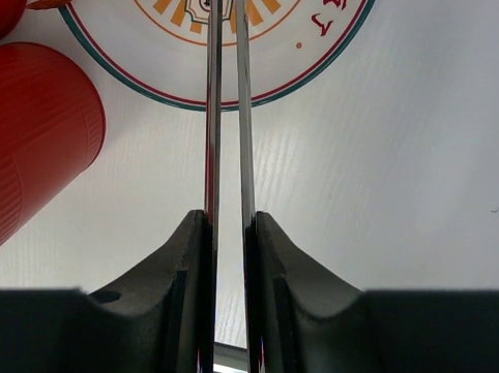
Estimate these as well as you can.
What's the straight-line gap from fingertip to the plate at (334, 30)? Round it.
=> 15 cm
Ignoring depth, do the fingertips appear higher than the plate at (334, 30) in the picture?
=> no
